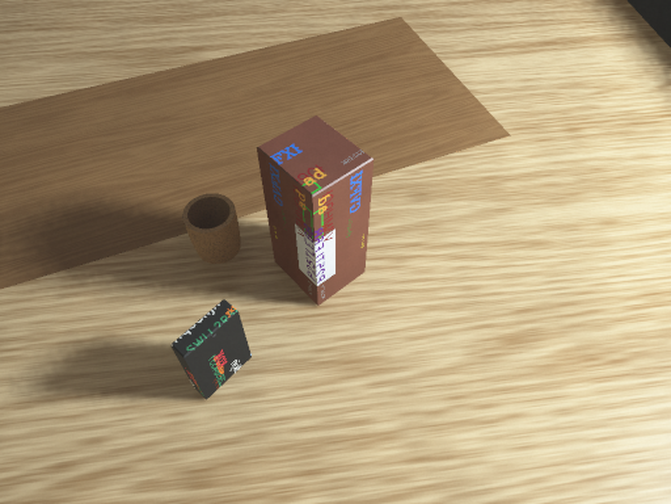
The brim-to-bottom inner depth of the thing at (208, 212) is 0.03 m.
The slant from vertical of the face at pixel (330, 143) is 90 deg.
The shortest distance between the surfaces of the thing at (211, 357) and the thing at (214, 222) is 0.06 m.
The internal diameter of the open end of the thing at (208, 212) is 0.03 m.
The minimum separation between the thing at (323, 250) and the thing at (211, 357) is 0.05 m.
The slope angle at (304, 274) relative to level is 90 deg.
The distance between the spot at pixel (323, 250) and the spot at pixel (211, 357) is 0.09 m.
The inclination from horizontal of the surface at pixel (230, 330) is 90 deg.
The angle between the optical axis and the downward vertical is 37 deg.
